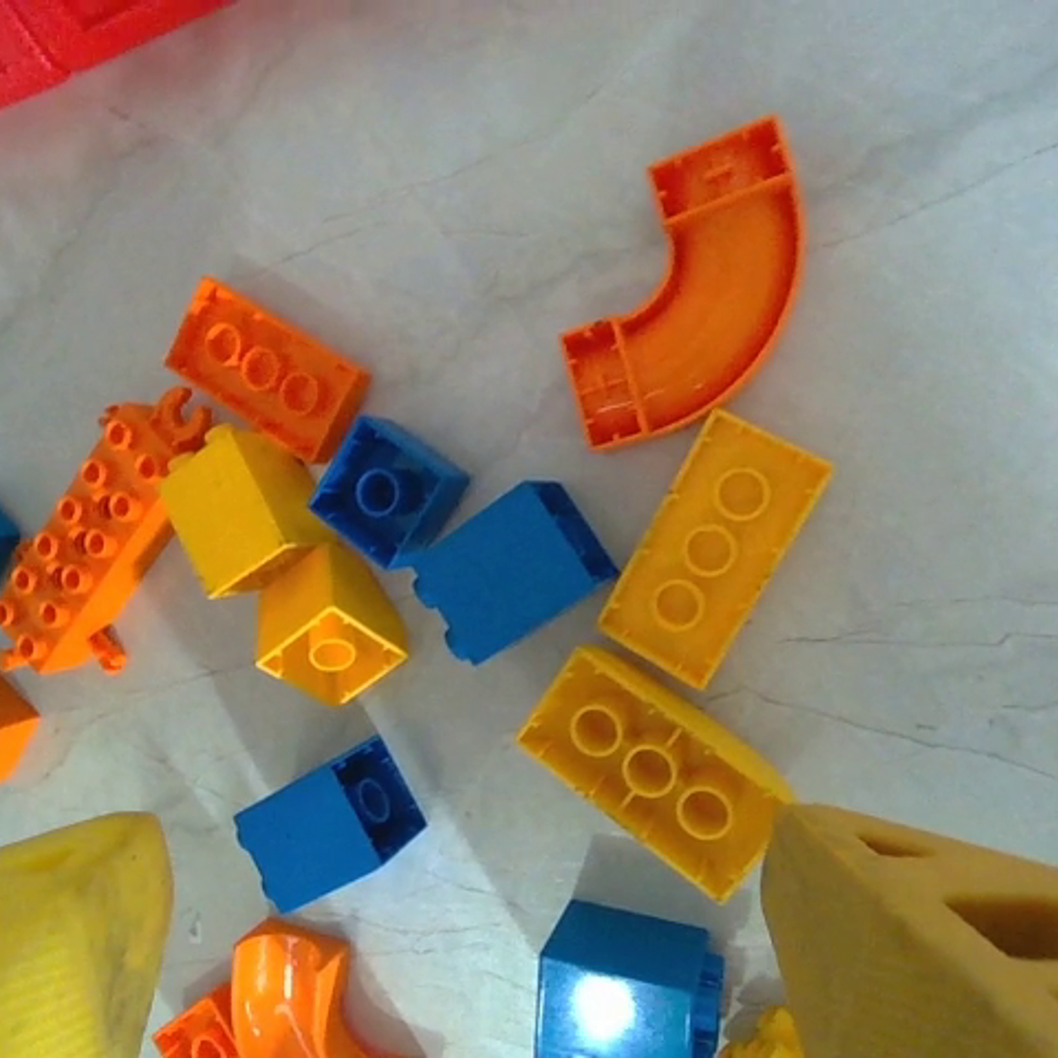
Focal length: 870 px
If the arm must approach the blue brick at pixel (x=527, y=556) from the side without crossing over the yellow block at pixel (x=737, y=505) in the image, should it come from the right or left? Answer: left
If a robot told to pick up whichever of the blue brick at pixel (x=527, y=556) or the yellow block at pixel (x=737, y=505) is on the left grabbed the wrong one, which did it grab? Answer: the yellow block
